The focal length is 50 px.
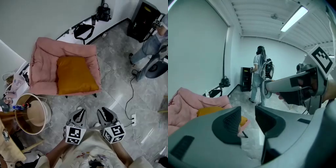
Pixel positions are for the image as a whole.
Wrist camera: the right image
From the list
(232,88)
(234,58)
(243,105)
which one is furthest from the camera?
(232,88)

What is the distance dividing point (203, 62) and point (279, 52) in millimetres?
3054

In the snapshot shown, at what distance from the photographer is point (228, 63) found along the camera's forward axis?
1427mm

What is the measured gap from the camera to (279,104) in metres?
1.54

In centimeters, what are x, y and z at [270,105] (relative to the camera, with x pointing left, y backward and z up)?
(-59.8, -149.8, -68.7)

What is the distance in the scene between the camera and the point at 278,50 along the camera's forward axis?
210.5 cm

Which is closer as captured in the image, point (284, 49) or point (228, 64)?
point (228, 64)

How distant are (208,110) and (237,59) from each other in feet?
6.76

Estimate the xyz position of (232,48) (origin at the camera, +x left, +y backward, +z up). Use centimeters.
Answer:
(62.2, -130.4, 115.5)

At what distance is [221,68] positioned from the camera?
137.2 cm

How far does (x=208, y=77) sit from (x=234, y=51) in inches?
48.69

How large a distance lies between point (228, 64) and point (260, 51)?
1065 mm

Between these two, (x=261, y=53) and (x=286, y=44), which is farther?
(x=286, y=44)

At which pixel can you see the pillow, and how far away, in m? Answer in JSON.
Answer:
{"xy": [209, 111], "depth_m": 0.387}

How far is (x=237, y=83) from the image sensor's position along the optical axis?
2586 millimetres

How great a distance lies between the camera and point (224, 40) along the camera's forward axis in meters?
1.09

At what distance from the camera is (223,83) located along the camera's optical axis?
142.0 centimetres

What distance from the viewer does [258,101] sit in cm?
160.3
